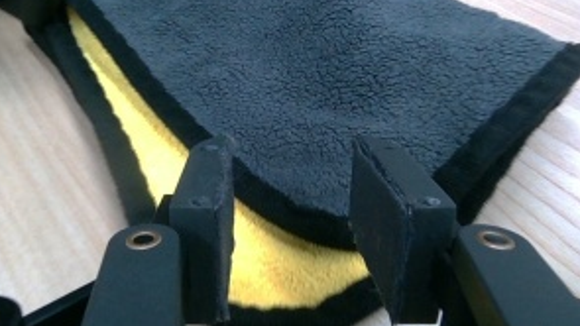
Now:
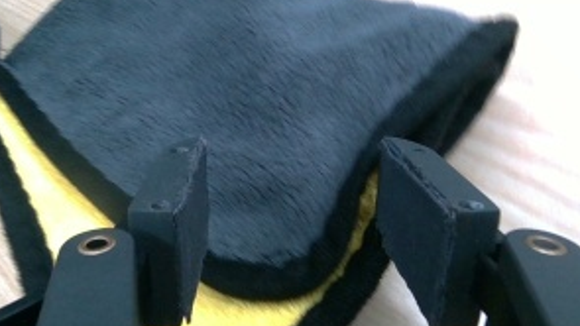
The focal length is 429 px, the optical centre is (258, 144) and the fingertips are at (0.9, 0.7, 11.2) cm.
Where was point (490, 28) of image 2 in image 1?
[579, 57]
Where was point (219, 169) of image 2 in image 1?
[301, 130]
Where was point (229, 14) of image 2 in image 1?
out of view
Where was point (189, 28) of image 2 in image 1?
out of view
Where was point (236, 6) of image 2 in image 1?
out of view
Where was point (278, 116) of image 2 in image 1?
[365, 92]
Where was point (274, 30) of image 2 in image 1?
[368, 11]
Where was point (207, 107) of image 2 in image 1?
[295, 71]
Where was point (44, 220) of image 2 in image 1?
[137, 146]
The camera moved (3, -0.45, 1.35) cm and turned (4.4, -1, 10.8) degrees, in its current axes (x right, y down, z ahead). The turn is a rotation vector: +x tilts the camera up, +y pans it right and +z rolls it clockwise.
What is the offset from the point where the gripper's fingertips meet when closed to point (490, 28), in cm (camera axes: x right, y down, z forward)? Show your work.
In image 1: (579, 57)
Lens distortion: small
Without the rotation = (579, 57) rotated by (-4.4, 1, -10.8) degrees = (566, 31)
Parallax in x = 566 - 490 = 76 px
Pixels from centre = 566 - 258 = 308 px
Depth = (focal length × move right - pixels from centre × move ahead) / parallax = (429 × 3 - 308 × 1.35) / 76 = (1287 - 415.8) / 76 = 871.2 / 76 = 11.5 cm
Right of the camera = (x - centre x) × depth / focal length = (490 - 258) × 11.5 / 429 = 6.2 cm
Down from the camera = (y - centre y) × depth / focal length = (28 - 144) × 11.5 / 429 = -3.1 cm
Offset = (right, down, depth) - fingertips = (6.2, -3.1, 11.5) - (0.9, 0.7, 11.2) = (5.3, -3.8, 0.3) cm
Between the fingers? no
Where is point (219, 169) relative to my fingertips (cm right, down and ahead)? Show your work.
In image 1: (301, 130)
Lens distortion: small
Without the rotation = (301, 130) rotated by (-4.4, 1, -10.8) degrees = (308, 154)
Parallax in x = 308 - 219 = 89 px
Pixels from centre = 308 - 258 = 50 px
Depth = (focal length × move right - pixels from centre × move ahead) / parallax = (429 × 3 - 50 × 1.35) / 89 = (1287 - 67.5) / 89 = 1219.5 / 89 = 13.7 cm
Right of the camera = (x - centre x) × depth / focal length = (219 - 258) × 13.7 / 429 = -1.2 cm
Down from the camera = (y - centre y) × depth / focal length = (169 - 144) × 13.7 / 429 = 0.8 cm
Offset = (right, down, depth) - fingertips = (-1.2, 0.8, 13.7) - (0.9, 0.7, 11.2) = (-2.1, 0.1, 2.5) cm
Between the fingers? no
